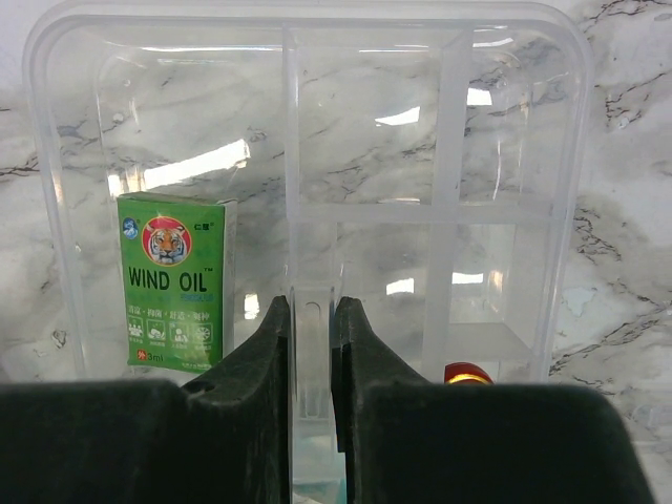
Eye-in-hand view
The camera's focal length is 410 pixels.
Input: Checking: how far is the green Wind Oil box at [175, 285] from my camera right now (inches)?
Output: 5.1 inches, roughly.
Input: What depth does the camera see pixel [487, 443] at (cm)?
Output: Looks like 3.2 centimeters.
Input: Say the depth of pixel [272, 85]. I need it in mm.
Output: 168 millimeters from the camera.
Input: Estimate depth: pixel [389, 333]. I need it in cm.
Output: 19.3 centimeters.
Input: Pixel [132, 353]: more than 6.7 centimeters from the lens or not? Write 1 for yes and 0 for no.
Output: 1
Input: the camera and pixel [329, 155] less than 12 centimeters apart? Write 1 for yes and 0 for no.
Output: 0
